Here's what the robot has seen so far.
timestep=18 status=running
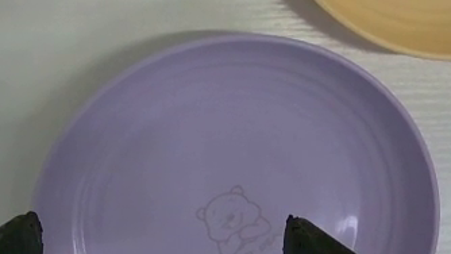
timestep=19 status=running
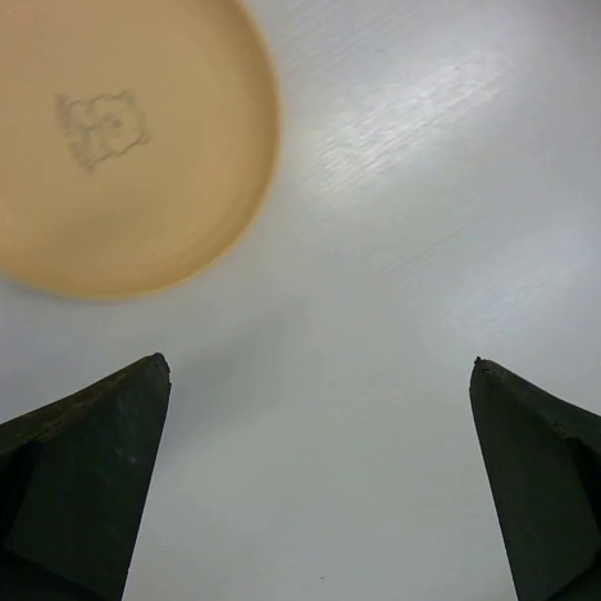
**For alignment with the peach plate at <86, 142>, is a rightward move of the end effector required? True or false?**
false

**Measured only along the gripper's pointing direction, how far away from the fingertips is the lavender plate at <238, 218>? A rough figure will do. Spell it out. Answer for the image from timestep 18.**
seven centimetres

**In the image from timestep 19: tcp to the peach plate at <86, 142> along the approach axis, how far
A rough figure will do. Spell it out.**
seventeen centimetres

